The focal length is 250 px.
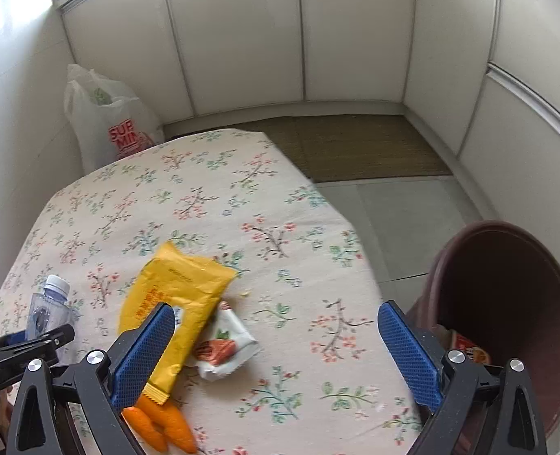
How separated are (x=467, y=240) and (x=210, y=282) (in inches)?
9.93

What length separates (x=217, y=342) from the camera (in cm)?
17.9

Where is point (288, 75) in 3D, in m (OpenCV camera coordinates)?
(0.031, -0.528, 0.755)

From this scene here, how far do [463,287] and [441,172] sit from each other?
56.6 cm

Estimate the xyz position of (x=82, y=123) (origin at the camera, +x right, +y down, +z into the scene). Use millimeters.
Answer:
(-609, -327, 546)

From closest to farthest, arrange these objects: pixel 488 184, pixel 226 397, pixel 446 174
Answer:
1. pixel 226 397
2. pixel 488 184
3. pixel 446 174

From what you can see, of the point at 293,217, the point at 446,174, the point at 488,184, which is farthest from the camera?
the point at 446,174

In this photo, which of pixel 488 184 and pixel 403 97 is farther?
pixel 403 97

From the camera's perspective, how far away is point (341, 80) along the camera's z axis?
2.554ft

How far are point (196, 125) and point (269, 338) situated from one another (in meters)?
0.892

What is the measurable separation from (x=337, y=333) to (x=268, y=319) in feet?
0.196

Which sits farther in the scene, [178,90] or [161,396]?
[178,90]

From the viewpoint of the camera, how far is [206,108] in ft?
2.705

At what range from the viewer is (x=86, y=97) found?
507mm

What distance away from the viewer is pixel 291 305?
210 millimetres

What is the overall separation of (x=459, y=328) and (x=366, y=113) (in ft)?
2.819

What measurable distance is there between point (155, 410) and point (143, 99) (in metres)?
0.941

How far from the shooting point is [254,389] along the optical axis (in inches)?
6.54

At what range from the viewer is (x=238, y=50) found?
66.1cm

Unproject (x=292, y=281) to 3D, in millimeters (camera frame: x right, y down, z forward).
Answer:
(11, 49, 225)

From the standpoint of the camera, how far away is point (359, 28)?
61.2 centimetres

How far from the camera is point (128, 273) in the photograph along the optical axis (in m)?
0.238

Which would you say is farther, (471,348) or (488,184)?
(488,184)
